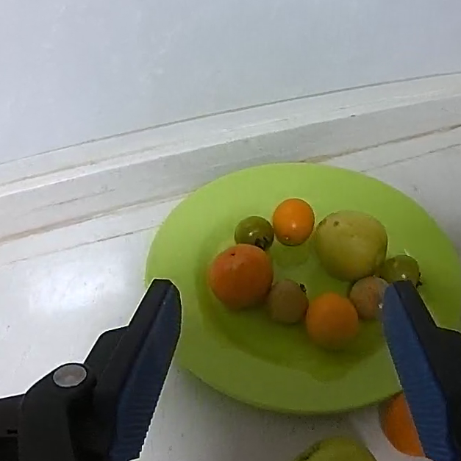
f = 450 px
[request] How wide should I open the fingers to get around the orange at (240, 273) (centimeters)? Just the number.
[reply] 4.3
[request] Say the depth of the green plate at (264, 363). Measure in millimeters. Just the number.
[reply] 255
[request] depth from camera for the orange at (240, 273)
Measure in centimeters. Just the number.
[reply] 27.9
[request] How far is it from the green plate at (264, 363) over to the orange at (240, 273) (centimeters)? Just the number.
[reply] 5.8
